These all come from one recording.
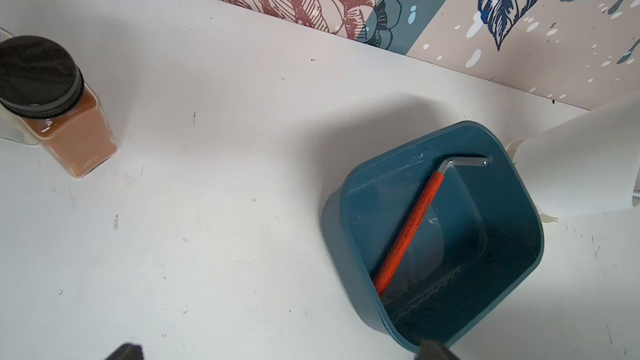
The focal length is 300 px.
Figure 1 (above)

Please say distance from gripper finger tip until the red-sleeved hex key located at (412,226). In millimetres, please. About 281 millimetres
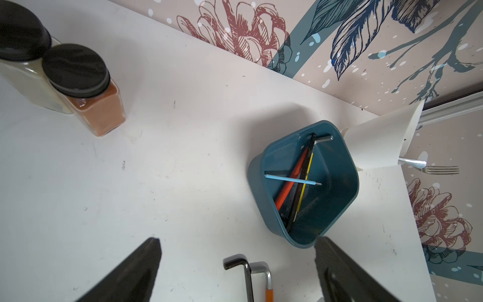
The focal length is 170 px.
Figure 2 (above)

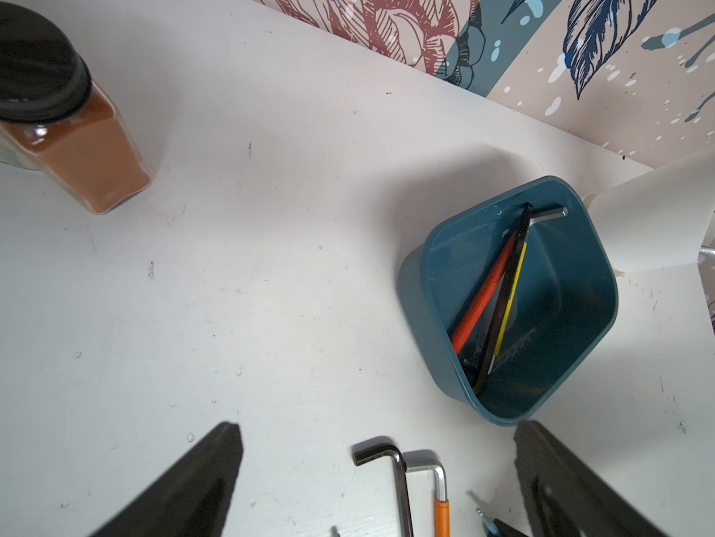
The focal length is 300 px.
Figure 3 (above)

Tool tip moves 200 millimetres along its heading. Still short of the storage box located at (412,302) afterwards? No
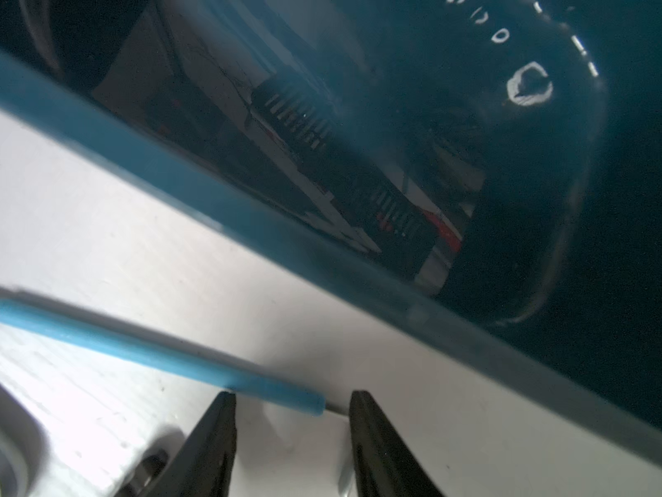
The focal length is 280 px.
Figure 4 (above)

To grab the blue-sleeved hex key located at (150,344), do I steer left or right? Left
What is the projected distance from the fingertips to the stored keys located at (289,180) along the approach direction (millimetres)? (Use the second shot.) About 212 millimetres
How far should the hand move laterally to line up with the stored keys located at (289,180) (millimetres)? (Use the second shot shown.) 102 millimetres right
